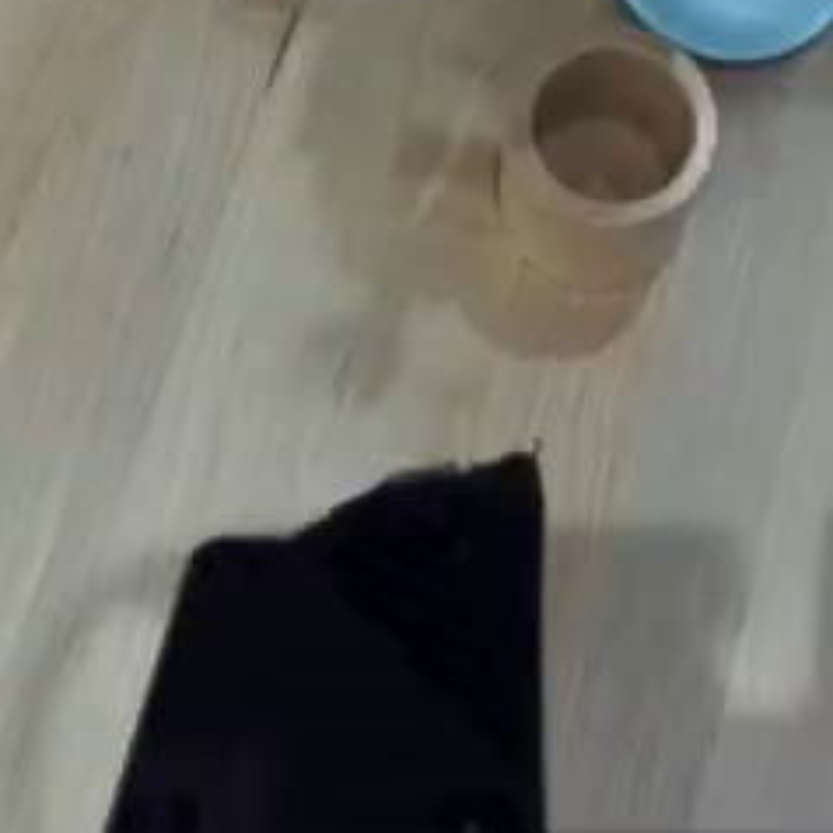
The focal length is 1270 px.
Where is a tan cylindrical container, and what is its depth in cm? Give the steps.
Location: (607, 159)
Endpoints: (560, 276), (650, 45)
Span in pixels = √((650 - 560)² + (276 - 45)²) = 248 px
Real span ≈ 7.0 cm
Distance from the camera = focal length · real span / span in pixels = 1270 · 7.0 / 248 = 35.8 cm
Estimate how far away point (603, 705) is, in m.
0.362
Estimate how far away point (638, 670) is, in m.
0.365
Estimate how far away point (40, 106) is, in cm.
39.0
